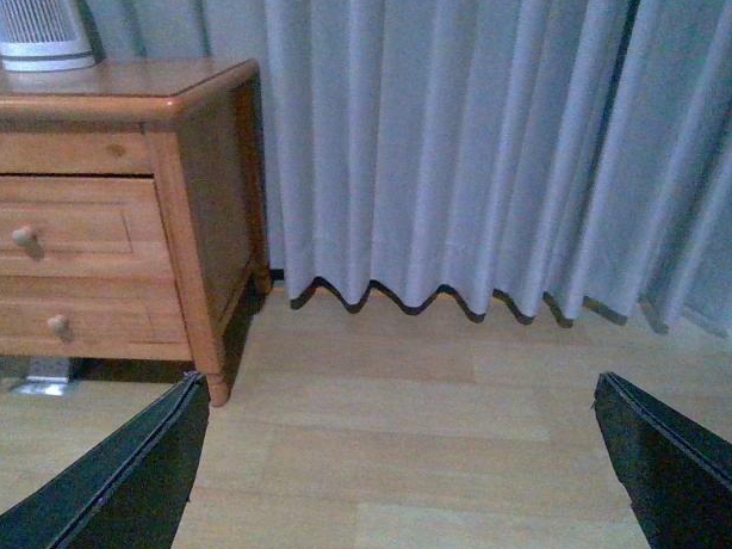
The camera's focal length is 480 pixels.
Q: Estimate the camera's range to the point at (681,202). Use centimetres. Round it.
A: I'd say 86cm.
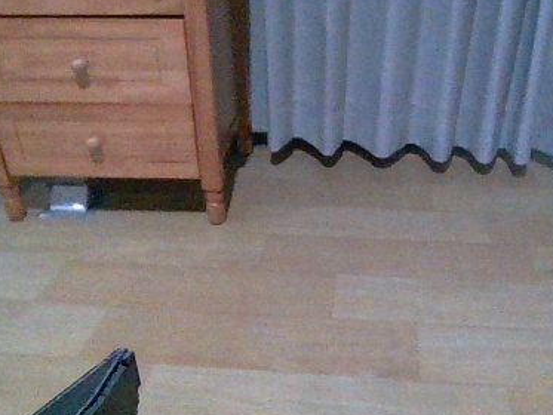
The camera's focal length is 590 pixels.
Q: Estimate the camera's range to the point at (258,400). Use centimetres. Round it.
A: I'd say 80cm.
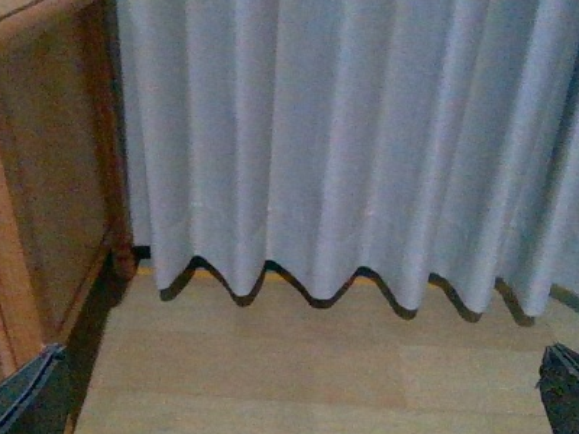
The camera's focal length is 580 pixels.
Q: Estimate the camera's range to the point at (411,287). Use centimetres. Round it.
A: I'd say 94cm.
